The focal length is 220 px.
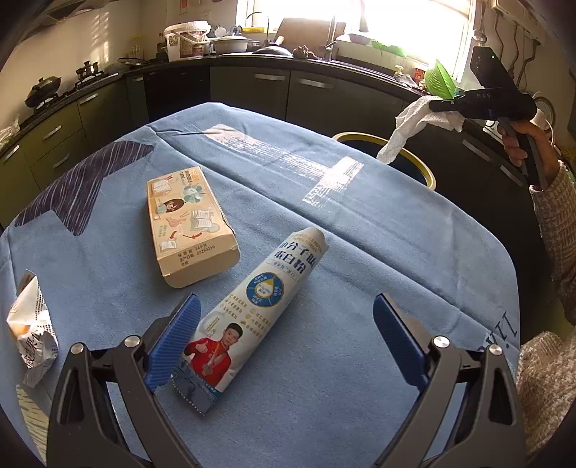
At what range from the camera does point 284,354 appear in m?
0.111

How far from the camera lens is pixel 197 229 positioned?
144mm

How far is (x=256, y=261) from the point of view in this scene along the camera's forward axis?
150mm

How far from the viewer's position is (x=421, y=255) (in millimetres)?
169

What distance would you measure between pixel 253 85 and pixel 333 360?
2.984 feet

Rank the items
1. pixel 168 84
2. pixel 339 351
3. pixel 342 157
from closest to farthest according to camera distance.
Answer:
pixel 339 351, pixel 342 157, pixel 168 84

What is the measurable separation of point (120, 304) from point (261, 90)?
863mm

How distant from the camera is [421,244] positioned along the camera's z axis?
178 mm

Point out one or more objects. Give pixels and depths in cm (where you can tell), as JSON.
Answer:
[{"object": "crumpled silver wrapper", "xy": [31, 331]}, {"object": "towel", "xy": [407, 122], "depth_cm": 25.9}, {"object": "sleeve", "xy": [554, 223]}, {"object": "blue tablecloth", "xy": [360, 252], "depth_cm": 16.5}, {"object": "beige carton", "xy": [187, 223], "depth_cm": 14.7}]

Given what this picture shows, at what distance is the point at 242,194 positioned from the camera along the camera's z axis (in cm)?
19.4

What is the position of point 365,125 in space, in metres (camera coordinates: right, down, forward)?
(0.270, -0.373, 0.653)

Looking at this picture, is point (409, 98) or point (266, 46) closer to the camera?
point (409, 98)

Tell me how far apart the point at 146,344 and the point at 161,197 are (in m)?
0.133

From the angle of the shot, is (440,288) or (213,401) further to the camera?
(440,288)

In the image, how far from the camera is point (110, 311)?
0.108m

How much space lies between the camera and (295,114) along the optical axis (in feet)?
2.442

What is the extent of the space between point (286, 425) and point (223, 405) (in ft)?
0.113

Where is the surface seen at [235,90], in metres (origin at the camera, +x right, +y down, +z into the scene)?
(-0.212, -0.604, 0.766)
